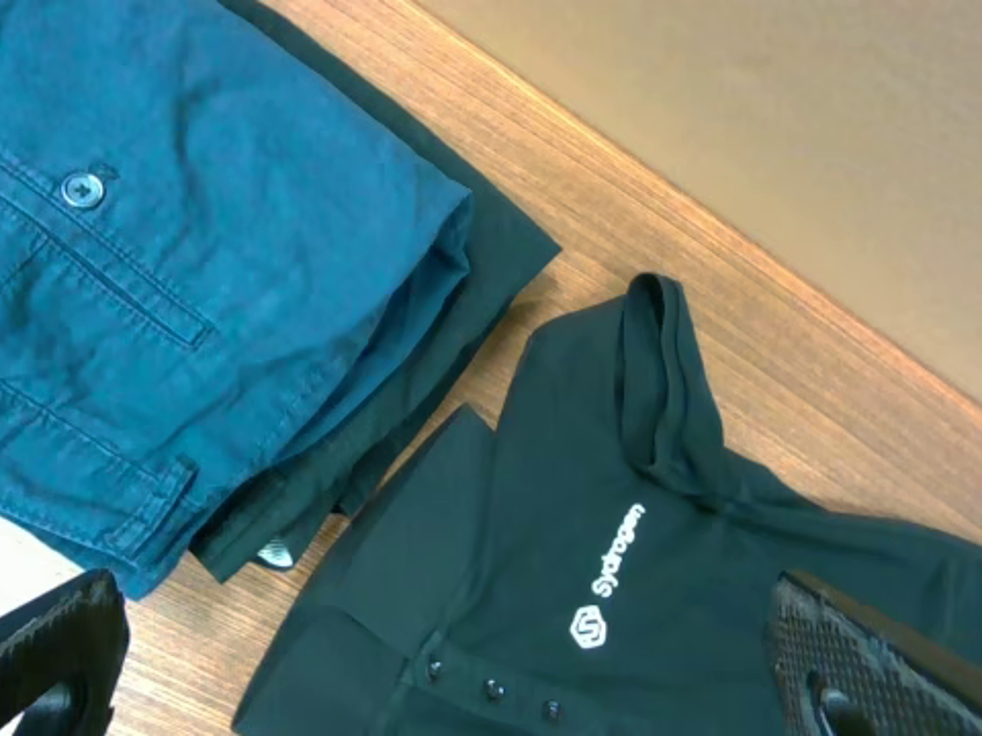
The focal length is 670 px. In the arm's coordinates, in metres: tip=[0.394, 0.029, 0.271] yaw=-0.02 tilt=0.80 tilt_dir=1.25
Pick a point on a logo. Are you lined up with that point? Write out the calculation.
Logo: at (588, 630)
Spot straight below the gripper: (293, 579)
Error right in the picture ~ 0.169 m
Error up in the picture ~ -0.027 m
Picture right, in the arm's axes = (cos(yaw), sin(yaw)) = (cos(-0.02), sin(-0.02)) = (1.000, -0.020)
Picture up, in the arm's axes = (-sin(yaw), cos(yaw)) = (0.020, 1.000)
Move = error right * picture right + error up * picture up = 0.169 * (1.000, -0.020) + (-0.027) * (0.020, 1.000) = (0.168, -0.030) m
New position = tip + move = (0.394, 0.029) + (0.168, -0.030) = (0.562, -0.001) m
Length of the move = sqrt(0.168**2 + (-0.030)**2) = 0.171 m
Lined up (within 0.02 m)? 0.171 >= 0.02, so no
